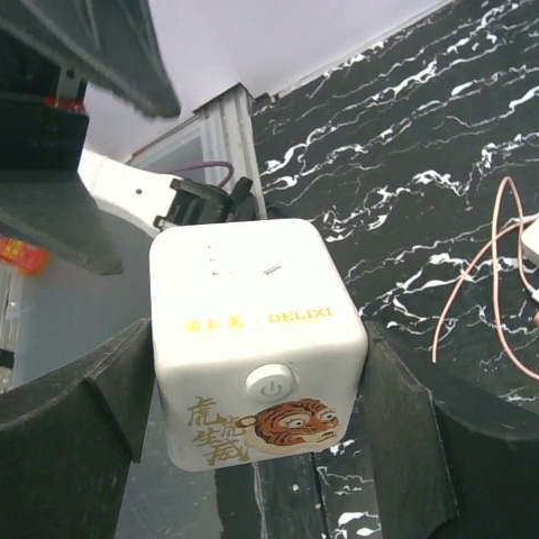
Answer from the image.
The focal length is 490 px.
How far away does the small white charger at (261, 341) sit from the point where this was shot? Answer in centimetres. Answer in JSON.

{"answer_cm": 12.2}

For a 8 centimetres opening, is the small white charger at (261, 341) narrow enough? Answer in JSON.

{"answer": true}

